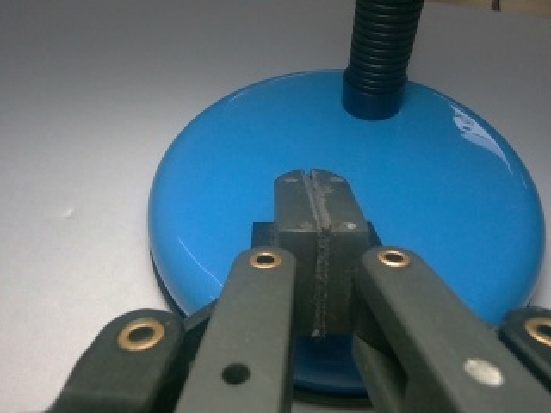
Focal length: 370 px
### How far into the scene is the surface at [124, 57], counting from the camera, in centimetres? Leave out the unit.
23.5

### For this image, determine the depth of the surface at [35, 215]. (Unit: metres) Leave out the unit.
0.156

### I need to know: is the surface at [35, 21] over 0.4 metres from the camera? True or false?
False

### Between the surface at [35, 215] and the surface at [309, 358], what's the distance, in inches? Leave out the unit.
5.1

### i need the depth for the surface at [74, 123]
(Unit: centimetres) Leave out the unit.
19.4

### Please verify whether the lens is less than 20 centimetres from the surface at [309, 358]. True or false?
True

